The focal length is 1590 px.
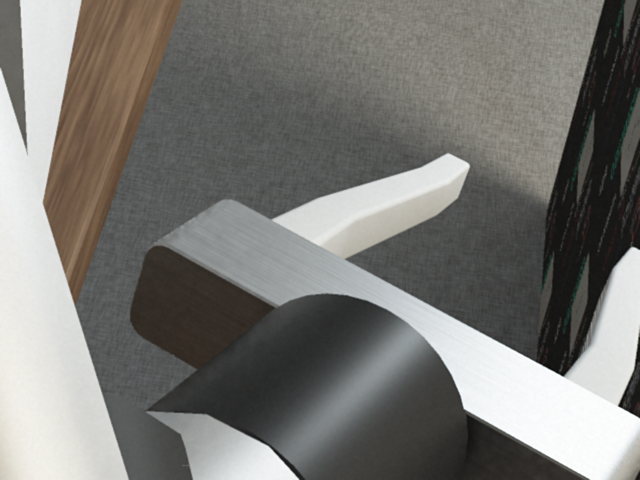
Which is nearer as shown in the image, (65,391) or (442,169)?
(65,391)

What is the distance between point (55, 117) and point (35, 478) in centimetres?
47.6

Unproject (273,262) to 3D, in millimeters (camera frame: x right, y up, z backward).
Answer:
(-13, -6, -437)

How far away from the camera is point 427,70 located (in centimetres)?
184.9

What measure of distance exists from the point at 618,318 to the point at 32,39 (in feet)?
0.901

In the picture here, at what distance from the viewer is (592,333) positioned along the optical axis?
0.475 meters

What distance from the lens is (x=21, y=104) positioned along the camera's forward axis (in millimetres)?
627

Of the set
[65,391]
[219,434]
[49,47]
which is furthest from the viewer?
[49,47]

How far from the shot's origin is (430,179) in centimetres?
52.6

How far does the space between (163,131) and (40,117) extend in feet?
3.468

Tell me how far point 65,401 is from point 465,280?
1348 millimetres

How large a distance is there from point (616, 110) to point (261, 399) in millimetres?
977

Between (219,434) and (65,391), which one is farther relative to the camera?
(219,434)

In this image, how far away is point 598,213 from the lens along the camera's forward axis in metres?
1.289

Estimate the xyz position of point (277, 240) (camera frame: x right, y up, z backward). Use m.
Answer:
(-0.012, 0.000, -0.448)

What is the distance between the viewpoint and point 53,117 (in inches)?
28.65

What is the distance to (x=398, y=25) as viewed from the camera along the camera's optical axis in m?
1.904

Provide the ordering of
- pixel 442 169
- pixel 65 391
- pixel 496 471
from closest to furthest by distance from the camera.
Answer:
pixel 65 391, pixel 496 471, pixel 442 169

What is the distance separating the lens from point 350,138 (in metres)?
1.753

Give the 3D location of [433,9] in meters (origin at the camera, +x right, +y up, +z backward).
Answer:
(0.138, 0.280, -1.933)

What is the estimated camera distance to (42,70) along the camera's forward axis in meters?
0.673

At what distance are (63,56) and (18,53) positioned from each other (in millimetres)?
143

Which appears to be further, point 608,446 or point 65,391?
point 608,446
